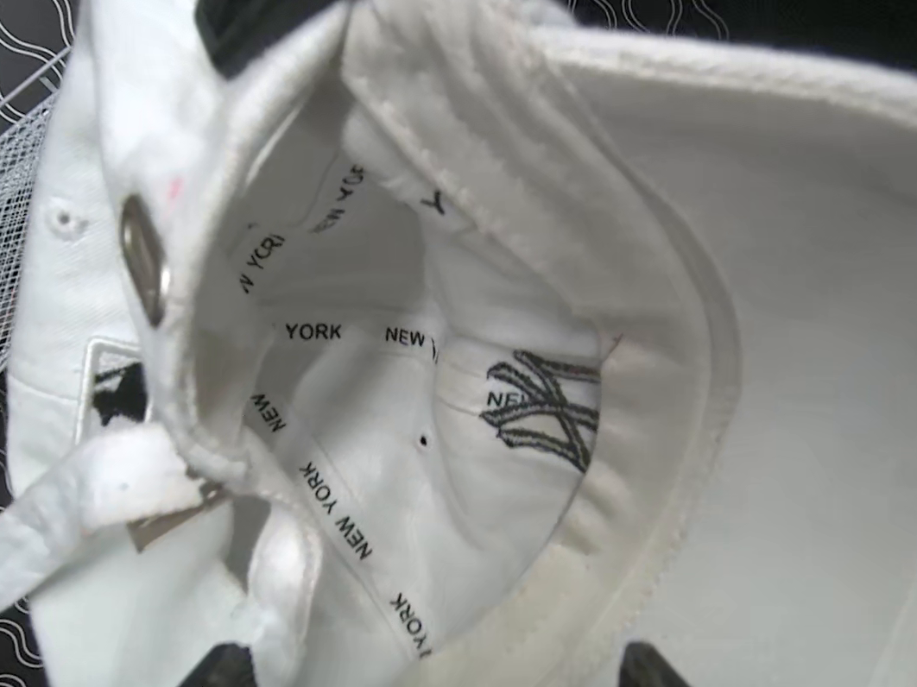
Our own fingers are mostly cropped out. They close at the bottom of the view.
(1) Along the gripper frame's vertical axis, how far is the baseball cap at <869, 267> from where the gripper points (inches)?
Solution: Up 2.3 in.
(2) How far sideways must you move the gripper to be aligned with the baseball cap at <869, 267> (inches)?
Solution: Right 2.6 in.
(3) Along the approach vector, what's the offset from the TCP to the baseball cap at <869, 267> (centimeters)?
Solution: 2.0 cm.
